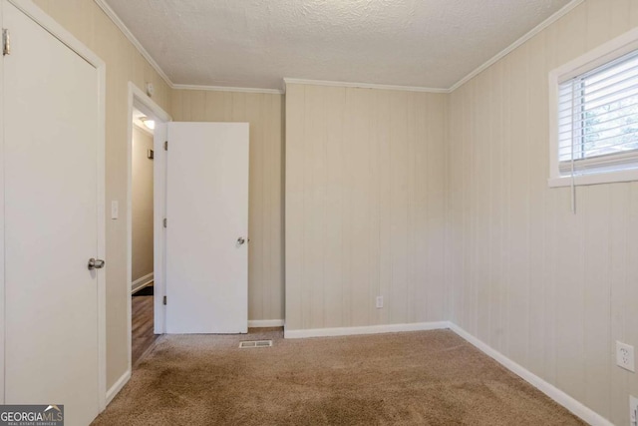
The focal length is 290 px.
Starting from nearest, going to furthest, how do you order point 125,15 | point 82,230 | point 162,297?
point 82,230 < point 125,15 < point 162,297

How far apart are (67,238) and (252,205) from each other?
67.5 inches

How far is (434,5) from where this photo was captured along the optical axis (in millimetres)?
1783

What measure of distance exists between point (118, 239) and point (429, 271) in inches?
109

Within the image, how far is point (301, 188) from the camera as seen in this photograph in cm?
284

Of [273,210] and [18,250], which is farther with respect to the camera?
[273,210]

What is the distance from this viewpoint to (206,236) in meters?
2.84

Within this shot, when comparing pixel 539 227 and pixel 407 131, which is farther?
pixel 407 131

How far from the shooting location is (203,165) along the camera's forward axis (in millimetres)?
2828

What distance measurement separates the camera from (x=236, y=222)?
2855 millimetres

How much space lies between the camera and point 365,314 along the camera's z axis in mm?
2932

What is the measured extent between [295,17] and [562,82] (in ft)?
5.80

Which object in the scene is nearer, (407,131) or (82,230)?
(82,230)

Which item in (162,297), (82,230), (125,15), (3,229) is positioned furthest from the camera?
(162,297)

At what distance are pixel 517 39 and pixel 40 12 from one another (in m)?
2.85

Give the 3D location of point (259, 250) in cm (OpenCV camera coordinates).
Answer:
(-63, 40, 309)

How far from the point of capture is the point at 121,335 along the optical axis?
6.54ft

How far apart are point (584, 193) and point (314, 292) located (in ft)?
7.16

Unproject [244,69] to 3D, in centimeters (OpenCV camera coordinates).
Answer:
(-67, -130, 263)

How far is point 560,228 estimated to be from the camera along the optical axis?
185 cm

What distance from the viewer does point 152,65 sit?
2.47 meters

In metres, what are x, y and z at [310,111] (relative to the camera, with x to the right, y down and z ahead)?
(-0.08, -1.00, 2.85)

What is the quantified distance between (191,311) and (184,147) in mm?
1610
